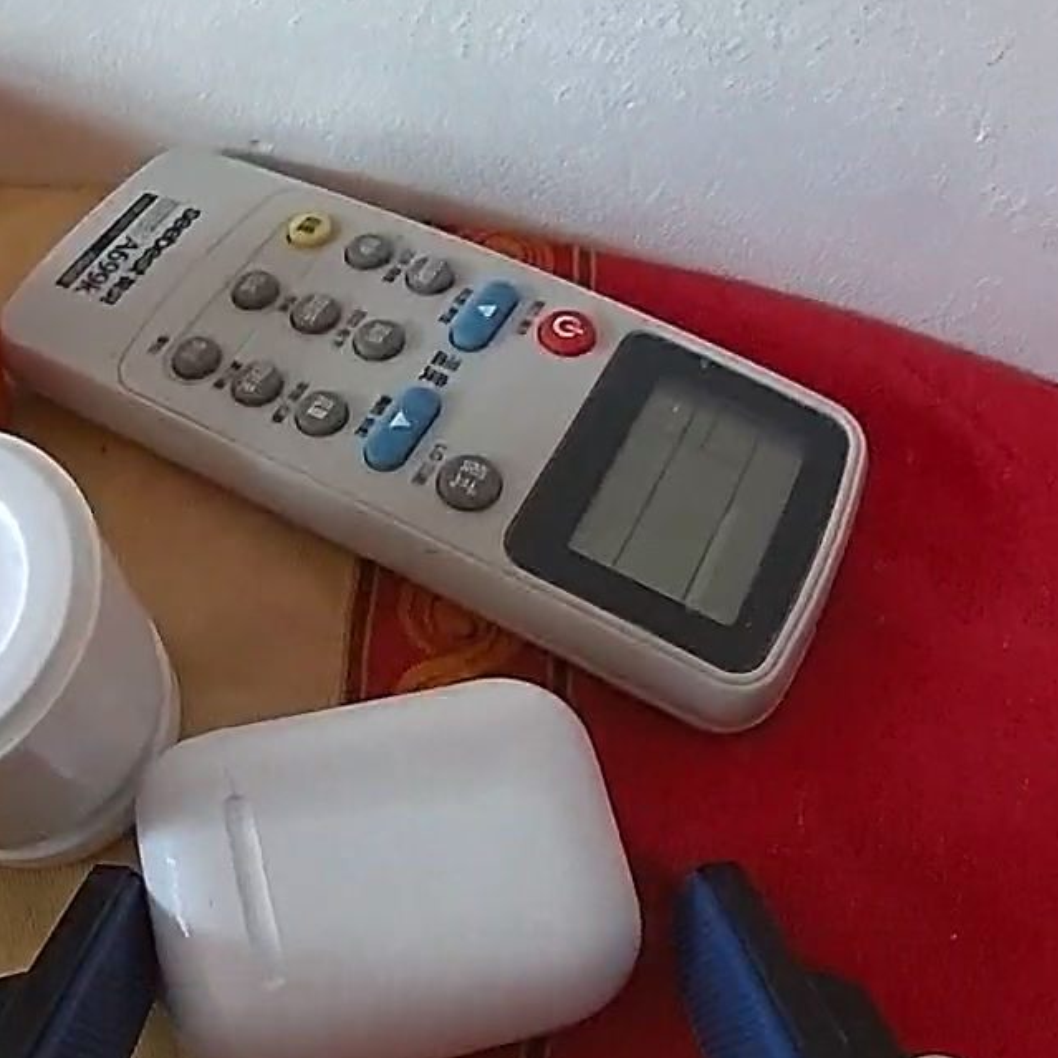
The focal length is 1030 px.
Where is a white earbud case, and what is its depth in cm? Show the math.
Pixel: (379, 884)
Endpoints: (155, 930), (618, 840)
Span in pixels = √((618 − 155)² + (930 − 840)²) = 472 px
True span ≈ 5.4 cm
Depth = focal length × true span / span in pixels = 1030 × 5.4 / 472 = 11.8 cm
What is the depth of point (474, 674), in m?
0.14
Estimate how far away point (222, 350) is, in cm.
15.0
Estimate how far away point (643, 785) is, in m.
0.14
